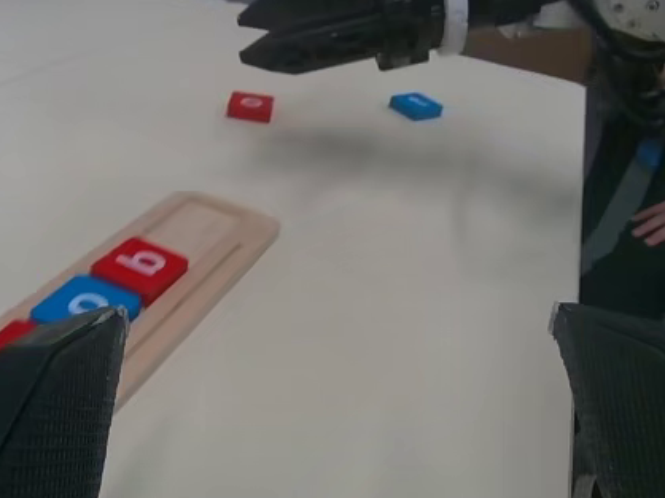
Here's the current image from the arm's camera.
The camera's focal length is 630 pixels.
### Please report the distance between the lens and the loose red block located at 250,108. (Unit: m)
Around 0.396 m.

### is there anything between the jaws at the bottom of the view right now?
no, they're empty

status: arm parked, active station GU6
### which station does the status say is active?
GU6

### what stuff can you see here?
letter blocks, wooden tray, white table, robot grippers

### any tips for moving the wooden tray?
keep it level and lift it slowly so nothing slides out.

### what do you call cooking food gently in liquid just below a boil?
simmering

